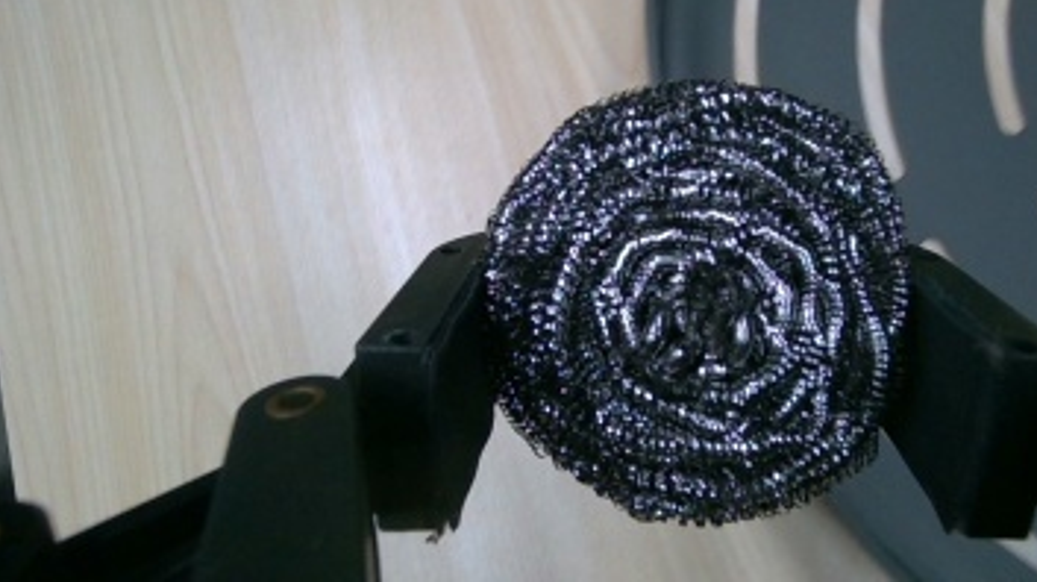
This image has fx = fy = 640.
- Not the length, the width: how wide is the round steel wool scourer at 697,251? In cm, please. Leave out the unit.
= 4.7
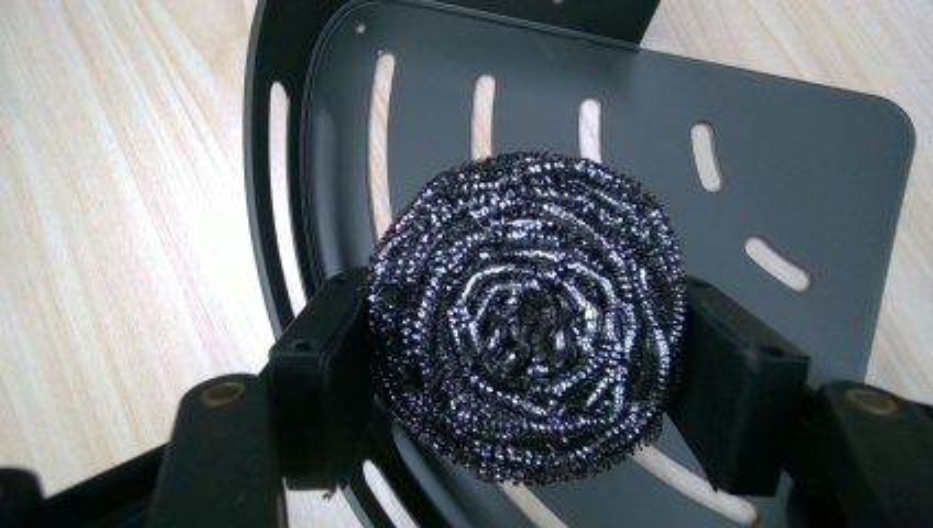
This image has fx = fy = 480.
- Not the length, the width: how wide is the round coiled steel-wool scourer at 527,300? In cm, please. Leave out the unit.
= 4.7
